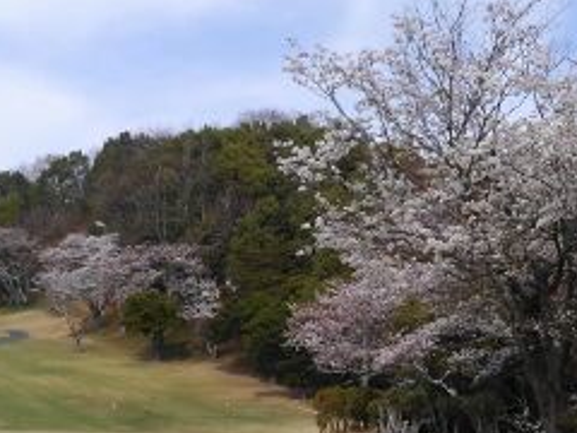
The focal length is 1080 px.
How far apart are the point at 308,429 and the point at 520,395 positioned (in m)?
15.5

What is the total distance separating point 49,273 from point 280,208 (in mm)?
19862

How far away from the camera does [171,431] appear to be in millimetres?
38775

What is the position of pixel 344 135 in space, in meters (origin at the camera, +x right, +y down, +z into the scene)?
(1.03, -1.47, 19.95)

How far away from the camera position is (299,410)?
154 ft

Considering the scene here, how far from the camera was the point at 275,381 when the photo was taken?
53.0 m

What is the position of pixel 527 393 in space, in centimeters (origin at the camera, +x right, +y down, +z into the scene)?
(582, 431, 2629)

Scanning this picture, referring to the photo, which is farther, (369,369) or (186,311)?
(186,311)

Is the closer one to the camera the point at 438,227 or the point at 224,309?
the point at 438,227

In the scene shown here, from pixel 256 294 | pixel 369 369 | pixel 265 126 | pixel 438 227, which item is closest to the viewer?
pixel 438 227

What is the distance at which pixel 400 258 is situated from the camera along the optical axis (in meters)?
20.4

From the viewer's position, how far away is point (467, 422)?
28248mm

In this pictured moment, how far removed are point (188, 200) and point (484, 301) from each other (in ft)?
165

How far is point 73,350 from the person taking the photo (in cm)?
6298

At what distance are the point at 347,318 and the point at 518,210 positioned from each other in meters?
22.0

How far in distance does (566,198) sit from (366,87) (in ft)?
13.7

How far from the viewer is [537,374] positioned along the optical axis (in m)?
20.1

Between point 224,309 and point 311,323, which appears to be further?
point 224,309

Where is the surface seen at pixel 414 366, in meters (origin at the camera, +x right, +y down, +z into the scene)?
(3.42, 4.09, 29.25)

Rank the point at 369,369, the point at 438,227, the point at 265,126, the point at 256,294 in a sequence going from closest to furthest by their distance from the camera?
the point at 438,227
the point at 369,369
the point at 256,294
the point at 265,126

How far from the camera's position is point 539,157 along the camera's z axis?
57.9 ft

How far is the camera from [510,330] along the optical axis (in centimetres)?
1981

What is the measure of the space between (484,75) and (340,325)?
21792 millimetres
